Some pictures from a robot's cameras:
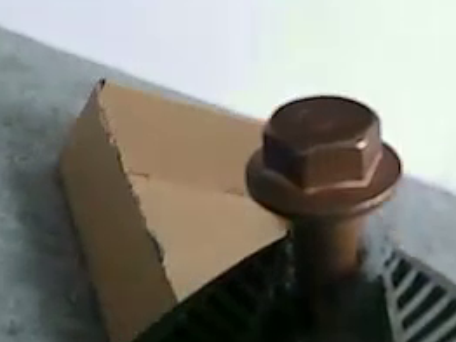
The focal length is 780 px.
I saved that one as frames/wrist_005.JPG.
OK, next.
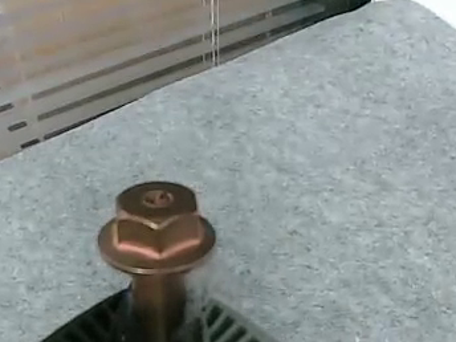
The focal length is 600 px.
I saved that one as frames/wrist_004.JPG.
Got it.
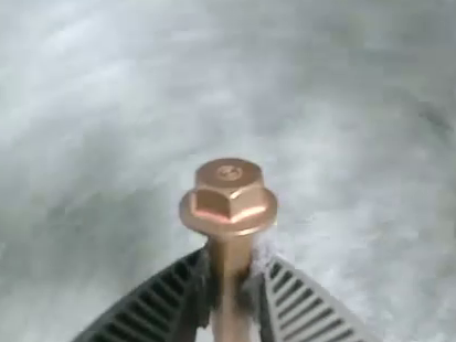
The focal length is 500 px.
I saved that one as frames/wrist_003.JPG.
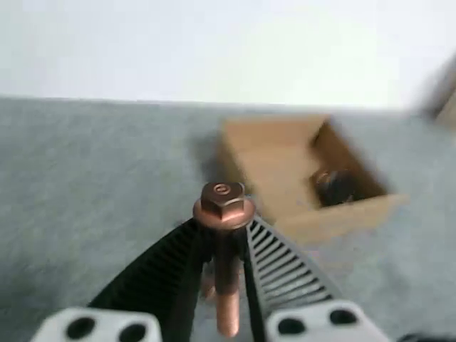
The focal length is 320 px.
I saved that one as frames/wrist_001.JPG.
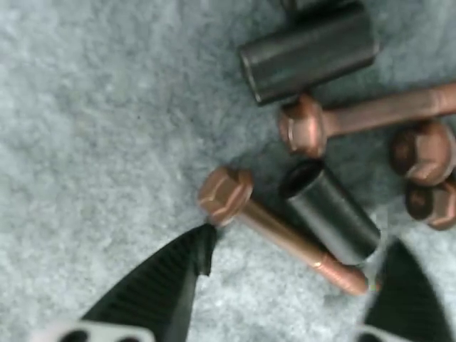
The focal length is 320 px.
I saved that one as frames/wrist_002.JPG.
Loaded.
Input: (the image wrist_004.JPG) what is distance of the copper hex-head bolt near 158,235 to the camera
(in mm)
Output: 112mm
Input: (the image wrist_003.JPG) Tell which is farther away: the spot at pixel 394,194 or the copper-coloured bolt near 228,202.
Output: the spot at pixel 394,194
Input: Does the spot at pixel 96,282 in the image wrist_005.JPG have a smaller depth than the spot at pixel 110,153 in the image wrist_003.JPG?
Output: no
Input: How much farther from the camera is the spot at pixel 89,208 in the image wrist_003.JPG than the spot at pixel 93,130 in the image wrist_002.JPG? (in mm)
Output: 85mm
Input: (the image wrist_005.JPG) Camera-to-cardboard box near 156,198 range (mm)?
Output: 420mm
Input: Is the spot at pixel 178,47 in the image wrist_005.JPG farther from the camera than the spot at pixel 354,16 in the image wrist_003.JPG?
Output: yes
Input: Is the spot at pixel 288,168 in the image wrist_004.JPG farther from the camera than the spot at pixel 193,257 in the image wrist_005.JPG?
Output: yes
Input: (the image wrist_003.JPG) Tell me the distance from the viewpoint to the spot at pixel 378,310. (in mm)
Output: 170mm
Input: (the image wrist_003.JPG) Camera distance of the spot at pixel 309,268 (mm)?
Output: 171mm
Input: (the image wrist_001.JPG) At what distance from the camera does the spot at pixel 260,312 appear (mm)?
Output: 79mm
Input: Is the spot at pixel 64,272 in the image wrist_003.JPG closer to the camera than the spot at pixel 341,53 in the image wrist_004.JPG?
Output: yes
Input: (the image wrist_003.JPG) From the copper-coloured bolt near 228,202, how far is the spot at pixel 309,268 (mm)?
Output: 69mm
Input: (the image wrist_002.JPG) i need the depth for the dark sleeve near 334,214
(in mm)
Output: 97mm
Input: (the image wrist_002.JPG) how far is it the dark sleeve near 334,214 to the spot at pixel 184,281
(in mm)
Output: 49mm
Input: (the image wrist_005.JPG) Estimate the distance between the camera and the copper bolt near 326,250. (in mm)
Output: 111mm
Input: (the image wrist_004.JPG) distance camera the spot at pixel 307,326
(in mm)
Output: 361mm
